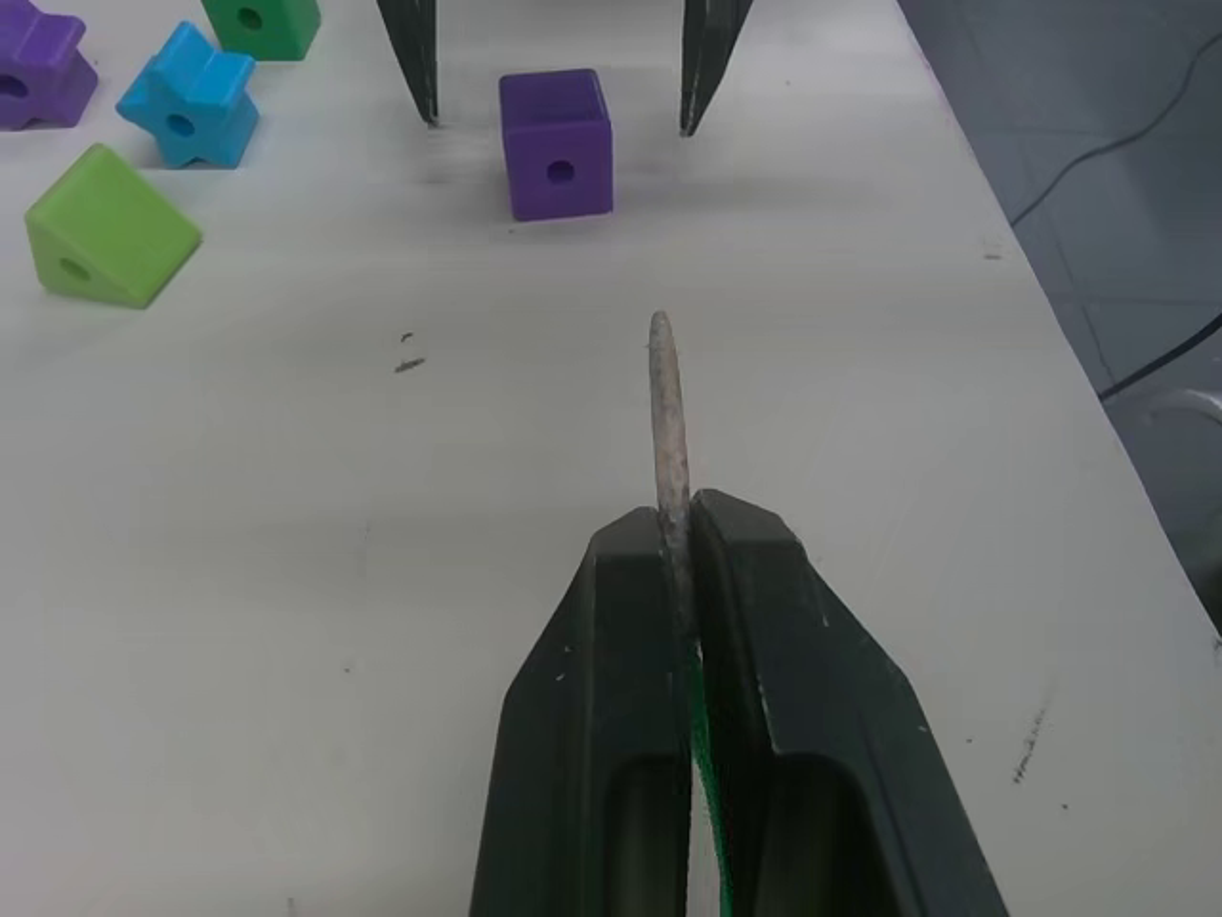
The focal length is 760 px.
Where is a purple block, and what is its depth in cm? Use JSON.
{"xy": [554, 113], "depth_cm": 19.6}
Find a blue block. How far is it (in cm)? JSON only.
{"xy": [188, 96], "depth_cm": 21.5}
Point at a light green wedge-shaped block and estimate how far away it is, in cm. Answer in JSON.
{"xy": [107, 239], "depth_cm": 19.2}
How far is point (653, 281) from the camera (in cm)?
20.0
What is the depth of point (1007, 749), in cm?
13.3
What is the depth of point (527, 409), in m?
0.177
